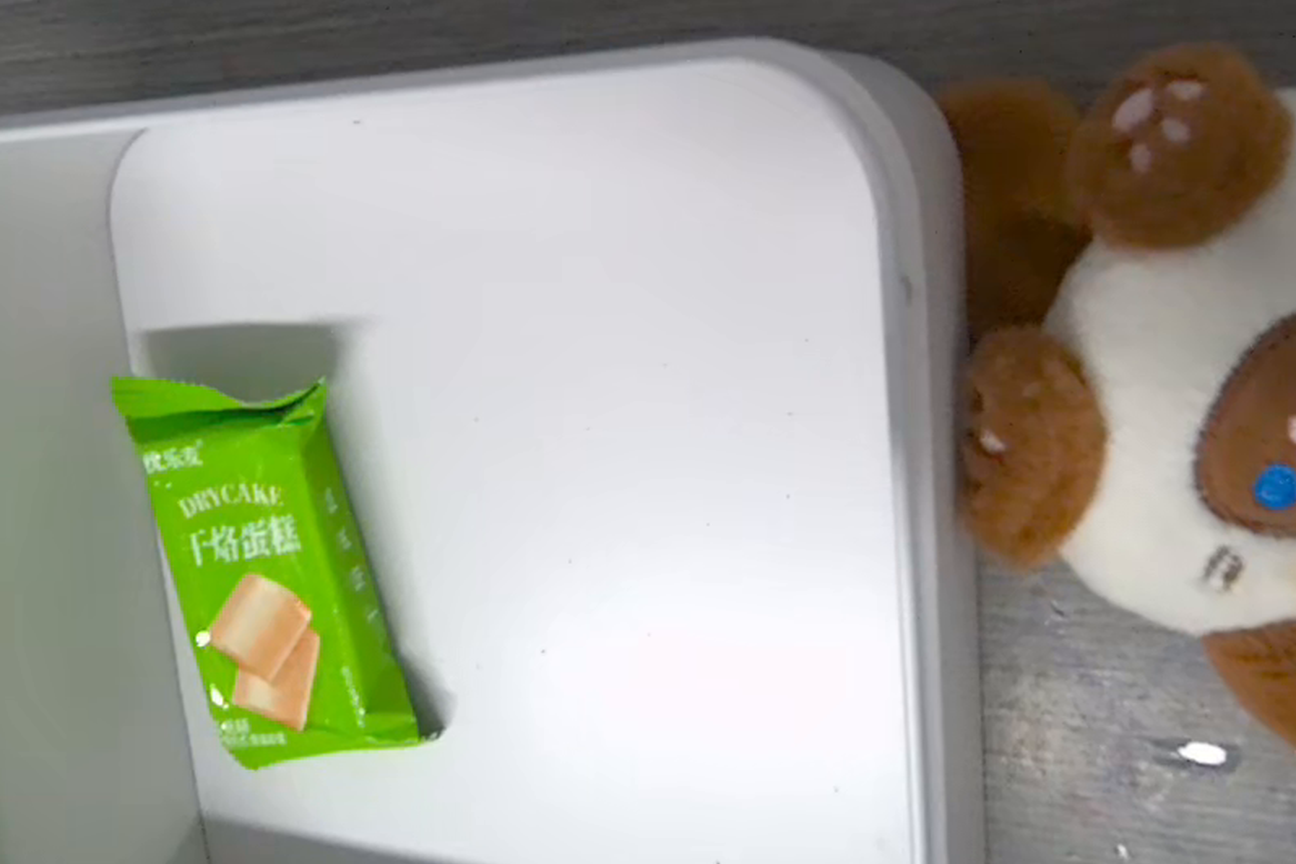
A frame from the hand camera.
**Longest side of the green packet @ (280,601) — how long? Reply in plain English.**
close to 7.4 cm

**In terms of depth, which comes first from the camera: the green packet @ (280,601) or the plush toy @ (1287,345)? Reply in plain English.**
The plush toy, by the look of it.

